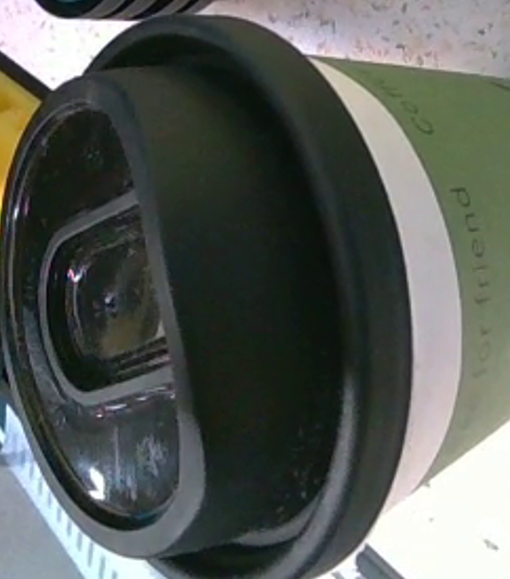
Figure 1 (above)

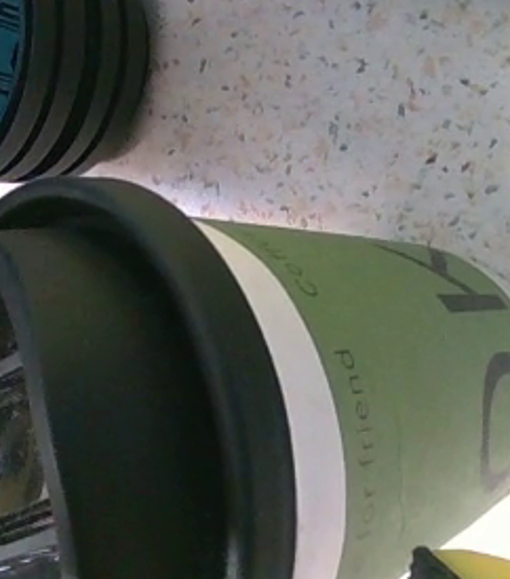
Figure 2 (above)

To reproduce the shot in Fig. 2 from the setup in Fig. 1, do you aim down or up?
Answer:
Up.
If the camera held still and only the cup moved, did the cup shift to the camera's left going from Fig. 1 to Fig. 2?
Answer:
Yes.
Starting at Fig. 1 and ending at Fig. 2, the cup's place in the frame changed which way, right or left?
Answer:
Left.
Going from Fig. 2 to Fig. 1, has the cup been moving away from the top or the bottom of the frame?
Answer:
The bottom.
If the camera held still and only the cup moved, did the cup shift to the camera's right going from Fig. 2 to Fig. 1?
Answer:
Yes.
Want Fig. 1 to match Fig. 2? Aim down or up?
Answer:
Up.
